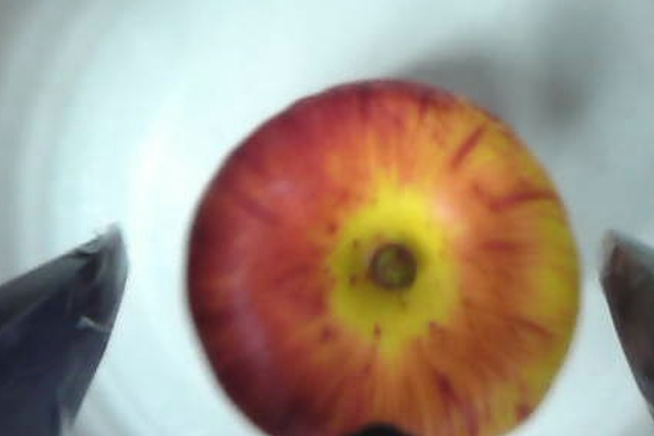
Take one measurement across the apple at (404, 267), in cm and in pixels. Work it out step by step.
Physical size ≈ 6.0 cm
Edges: (188, 273), (576, 264)
Size in pixels = √((576 − 188)² + (273 − 264)²) = 388 px
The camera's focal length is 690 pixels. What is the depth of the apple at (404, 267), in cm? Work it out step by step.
Distance from the camera = focal length × physical size ÷ size in pixels = 690 × 6.0 ÷ 388 = 10.7 cm
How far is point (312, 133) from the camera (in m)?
0.105
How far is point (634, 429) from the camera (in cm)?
15.8
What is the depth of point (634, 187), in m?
0.160
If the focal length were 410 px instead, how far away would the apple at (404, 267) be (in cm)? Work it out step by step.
Distance from the camera = focal length × physical size ÷ size in pixels = 410 × 6.0 ÷ 388 = 6.3 cm
